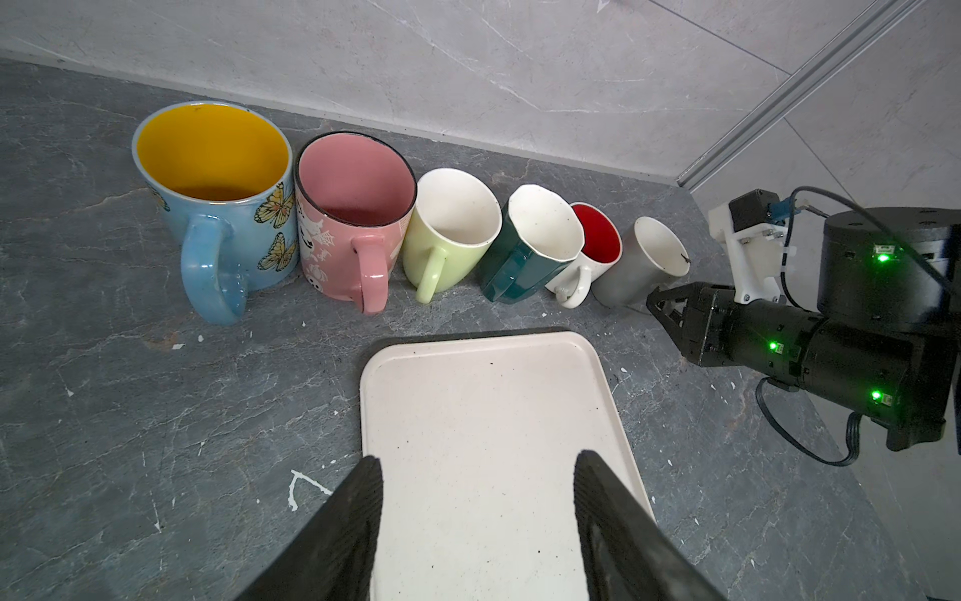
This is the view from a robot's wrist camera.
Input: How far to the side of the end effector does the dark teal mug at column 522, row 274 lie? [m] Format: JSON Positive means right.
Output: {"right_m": 0.044}
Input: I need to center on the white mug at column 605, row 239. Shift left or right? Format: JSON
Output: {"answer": "right"}
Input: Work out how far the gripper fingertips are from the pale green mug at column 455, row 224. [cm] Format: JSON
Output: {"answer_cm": 27.4}
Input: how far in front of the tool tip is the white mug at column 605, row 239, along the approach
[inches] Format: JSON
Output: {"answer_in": 13.3}
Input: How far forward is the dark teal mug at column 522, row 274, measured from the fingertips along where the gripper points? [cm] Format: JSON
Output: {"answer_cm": 23.2}
